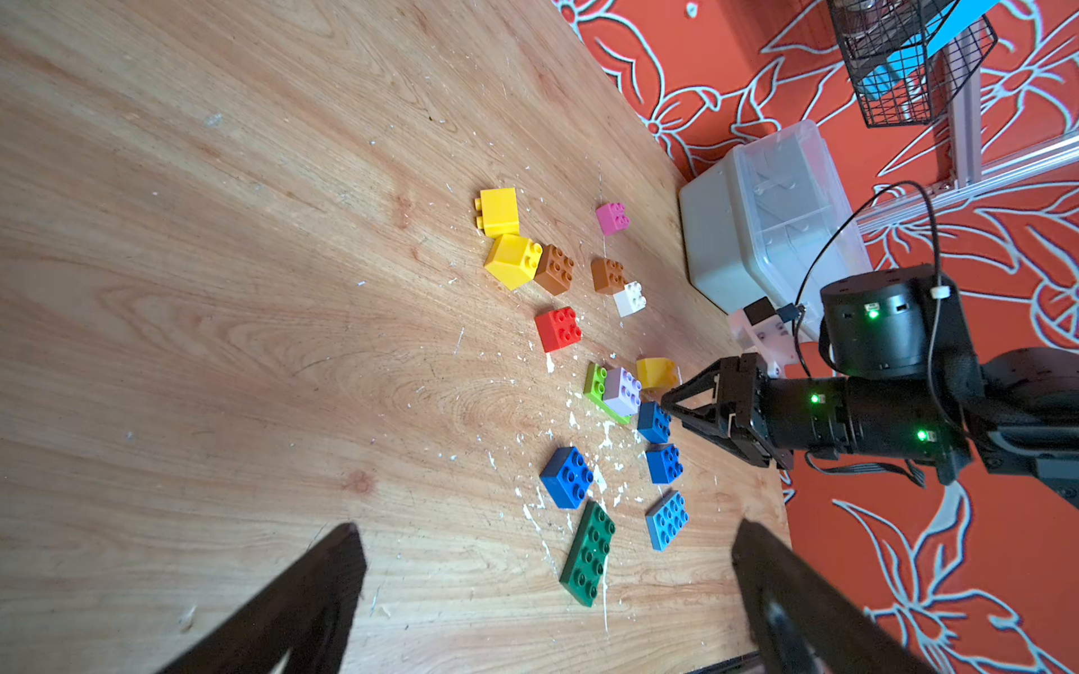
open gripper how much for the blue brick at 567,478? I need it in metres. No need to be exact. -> roughly 0.04 m
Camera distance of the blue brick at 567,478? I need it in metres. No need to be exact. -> roughly 0.29 m
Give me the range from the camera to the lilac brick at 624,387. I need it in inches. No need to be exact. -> roughly 14 in
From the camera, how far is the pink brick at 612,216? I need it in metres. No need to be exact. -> roughly 0.45 m
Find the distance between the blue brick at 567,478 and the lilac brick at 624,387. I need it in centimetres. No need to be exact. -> roughly 11 cm
